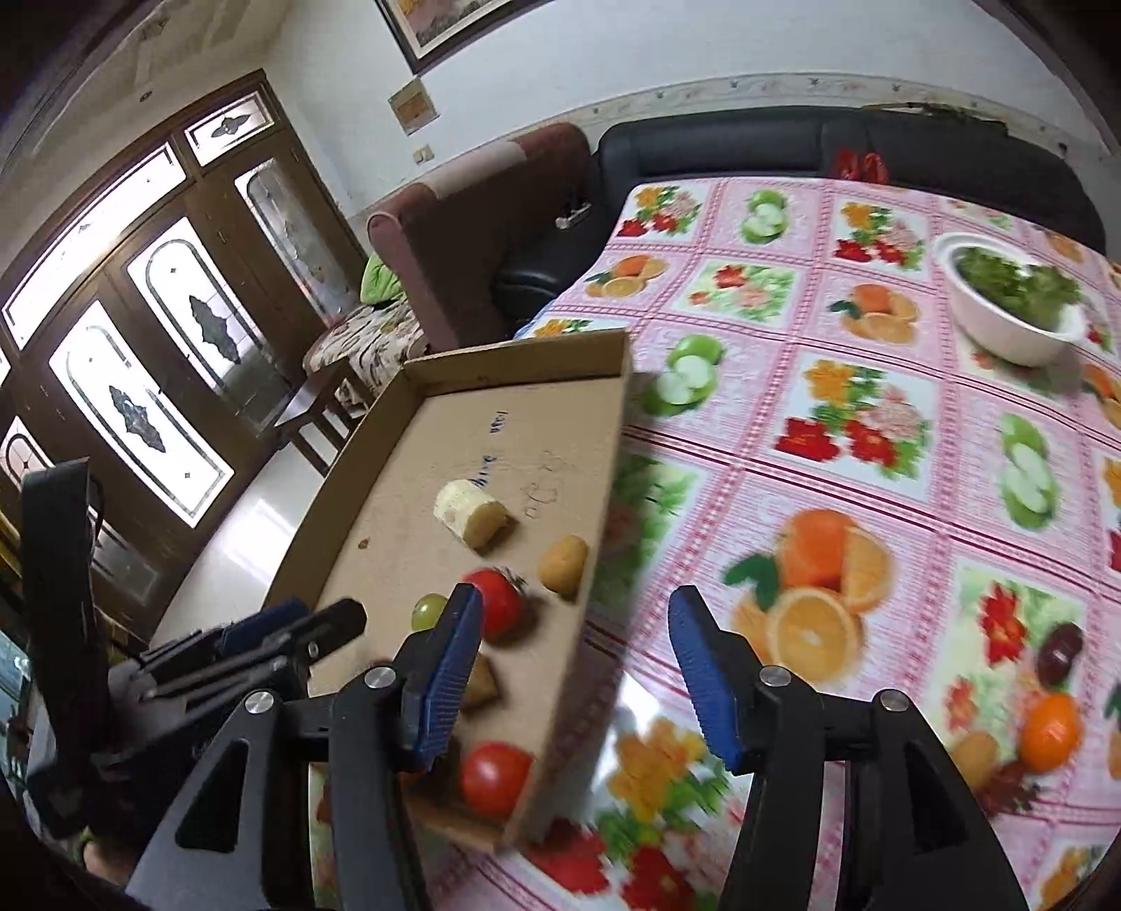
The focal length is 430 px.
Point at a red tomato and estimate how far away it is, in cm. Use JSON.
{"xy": [501, 607], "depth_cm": 18.9}
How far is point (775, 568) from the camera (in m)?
0.185
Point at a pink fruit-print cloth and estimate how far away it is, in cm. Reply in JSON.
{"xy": [841, 421], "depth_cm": 22.0}
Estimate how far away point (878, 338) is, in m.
0.245
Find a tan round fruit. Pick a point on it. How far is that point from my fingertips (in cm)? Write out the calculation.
Where the fingertips would meet: pixel (575, 601), depth ~ 12.9 cm
Tan round fruit: pixel (565, 561), depth ~ 19.6 cm
Forward = object depth - fingertip depth = 19.6 - 12.9 = 6.7 cm
Right of the fingertips ~ -0.4 cm
Down from the fingertips ~ 0.0 cm
Distance = sqrt(forward**2 + right**2 + down**2) = sqrt(6.7**2 + (-0.4)**2 + 0.0**2) = 6.7 cm
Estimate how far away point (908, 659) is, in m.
0.132
